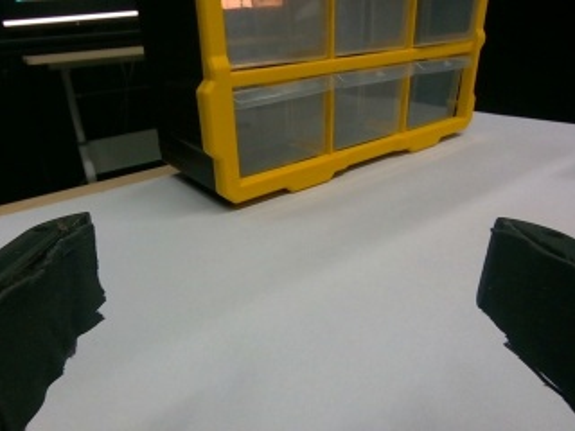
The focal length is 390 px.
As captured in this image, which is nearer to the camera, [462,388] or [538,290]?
[538,290]

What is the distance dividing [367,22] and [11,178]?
1.712m

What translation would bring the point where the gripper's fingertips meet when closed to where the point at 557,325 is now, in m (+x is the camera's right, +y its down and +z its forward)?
(0.051, 0.013, -0.037)

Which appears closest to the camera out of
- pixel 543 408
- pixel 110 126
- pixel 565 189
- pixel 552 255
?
pixel 552 255

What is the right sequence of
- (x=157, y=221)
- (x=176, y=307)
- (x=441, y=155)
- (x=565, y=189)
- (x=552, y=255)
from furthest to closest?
(x=441, y=155)
(x=565, y=189)
(x=157, y=221)
(x=176, y=307)
(x=552, y=255)

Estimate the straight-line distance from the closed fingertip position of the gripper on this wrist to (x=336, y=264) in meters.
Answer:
0.170

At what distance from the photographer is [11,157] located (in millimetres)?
1534

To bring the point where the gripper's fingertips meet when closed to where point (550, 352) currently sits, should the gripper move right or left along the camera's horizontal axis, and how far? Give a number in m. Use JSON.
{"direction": "right", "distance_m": 0.051}

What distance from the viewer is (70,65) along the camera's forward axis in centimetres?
113.0

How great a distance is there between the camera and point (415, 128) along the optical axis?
0.509m

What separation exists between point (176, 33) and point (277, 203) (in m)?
0.176

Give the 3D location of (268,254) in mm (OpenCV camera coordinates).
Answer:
(-15, 29, 292)

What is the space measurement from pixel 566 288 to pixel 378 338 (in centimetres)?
14.8

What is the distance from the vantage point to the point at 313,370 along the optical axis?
0.192m

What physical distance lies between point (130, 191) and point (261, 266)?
216 mm

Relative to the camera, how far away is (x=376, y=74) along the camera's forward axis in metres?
0.421

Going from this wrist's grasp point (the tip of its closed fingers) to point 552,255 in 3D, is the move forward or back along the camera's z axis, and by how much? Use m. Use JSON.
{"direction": "back", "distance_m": 0.037}

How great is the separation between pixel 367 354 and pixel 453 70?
44.0 cm

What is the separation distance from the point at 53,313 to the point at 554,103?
3.619 ft

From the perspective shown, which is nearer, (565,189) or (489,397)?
(489,397)

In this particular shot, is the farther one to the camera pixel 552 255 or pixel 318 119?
pixel 318 119

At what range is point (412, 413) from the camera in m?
0.172

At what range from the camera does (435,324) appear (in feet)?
0.729

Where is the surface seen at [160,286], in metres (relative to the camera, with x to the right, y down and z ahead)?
(-0.086, 0.048, 0.256)

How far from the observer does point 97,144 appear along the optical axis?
1653mm

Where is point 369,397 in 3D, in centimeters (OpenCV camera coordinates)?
(3.6, 8.2, 17.9)

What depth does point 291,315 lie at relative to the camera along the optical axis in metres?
0.230
